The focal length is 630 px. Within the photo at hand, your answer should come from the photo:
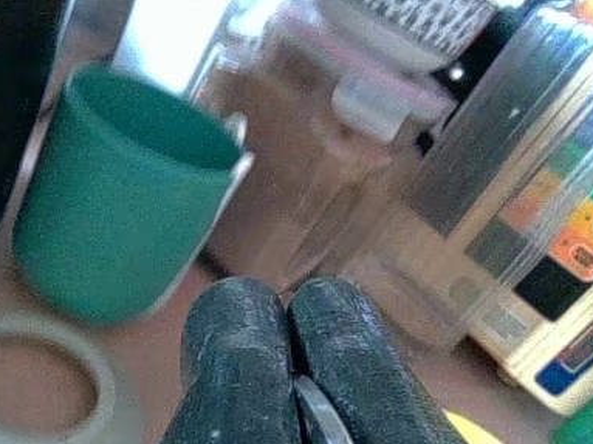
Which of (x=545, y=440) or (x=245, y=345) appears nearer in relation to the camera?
(x=245, y=345)

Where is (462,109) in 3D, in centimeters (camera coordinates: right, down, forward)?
(8.9, -6.1, 35.0)

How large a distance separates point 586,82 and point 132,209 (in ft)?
0.749

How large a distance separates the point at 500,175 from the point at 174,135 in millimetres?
179

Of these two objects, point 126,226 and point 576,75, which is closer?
point 126,226

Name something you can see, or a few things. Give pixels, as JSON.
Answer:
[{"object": "white ring", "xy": [5, 409]}]

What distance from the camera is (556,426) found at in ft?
1.378

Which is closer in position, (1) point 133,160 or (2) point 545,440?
(1) point 133,160

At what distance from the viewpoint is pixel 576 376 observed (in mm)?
398

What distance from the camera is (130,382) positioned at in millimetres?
253

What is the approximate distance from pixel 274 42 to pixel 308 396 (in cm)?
27.9

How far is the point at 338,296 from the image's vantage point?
0.286 ft

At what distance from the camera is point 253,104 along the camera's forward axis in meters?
0.324

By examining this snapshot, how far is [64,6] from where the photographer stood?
22.1 cm

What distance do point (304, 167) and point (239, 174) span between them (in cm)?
7.3

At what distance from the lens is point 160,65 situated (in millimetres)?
377

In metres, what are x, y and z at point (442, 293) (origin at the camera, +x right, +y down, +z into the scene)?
(0.088, 0.044, 0.383)

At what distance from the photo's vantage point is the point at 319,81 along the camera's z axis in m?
0.310
